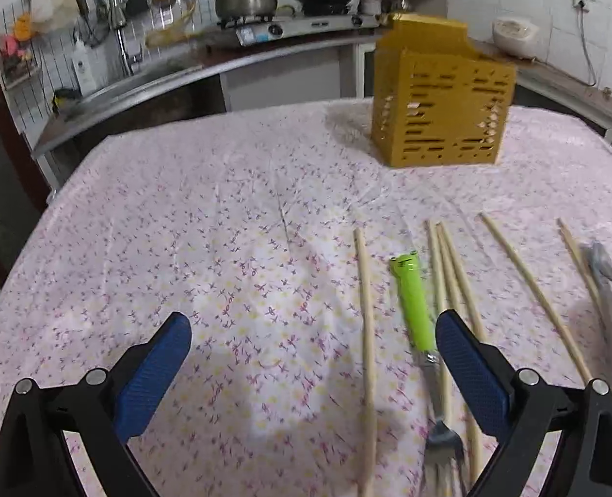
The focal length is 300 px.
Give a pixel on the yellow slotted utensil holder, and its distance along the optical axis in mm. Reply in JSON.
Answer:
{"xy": [441, 101], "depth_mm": 257}

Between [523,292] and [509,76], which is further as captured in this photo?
[509,76]

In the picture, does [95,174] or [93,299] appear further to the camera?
[95,174]

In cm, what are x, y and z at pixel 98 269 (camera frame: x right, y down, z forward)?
(-19.5, 2.3, 23.3)

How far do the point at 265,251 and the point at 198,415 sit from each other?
13.5 centimetres

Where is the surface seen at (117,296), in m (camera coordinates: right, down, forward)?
(-0.158, 0.043, 0.213)

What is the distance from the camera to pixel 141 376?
73 millimetres

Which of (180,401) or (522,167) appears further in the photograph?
(522,167)

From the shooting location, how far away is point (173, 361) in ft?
0.310

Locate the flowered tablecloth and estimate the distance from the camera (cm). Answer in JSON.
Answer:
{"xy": [215, 237], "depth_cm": 25.2}

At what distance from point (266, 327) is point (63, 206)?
33.3 centimetres

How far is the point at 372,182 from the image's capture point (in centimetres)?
29.3

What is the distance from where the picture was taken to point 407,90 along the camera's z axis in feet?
0.818

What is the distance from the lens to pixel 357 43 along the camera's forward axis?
3.299 ft

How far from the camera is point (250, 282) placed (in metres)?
0.218

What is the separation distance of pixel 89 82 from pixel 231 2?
0.666 meters

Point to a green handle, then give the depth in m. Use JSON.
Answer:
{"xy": [414, 304], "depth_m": 0.191}

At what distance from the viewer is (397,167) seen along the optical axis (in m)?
0.314

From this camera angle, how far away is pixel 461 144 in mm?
297

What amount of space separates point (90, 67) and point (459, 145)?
1.338 m
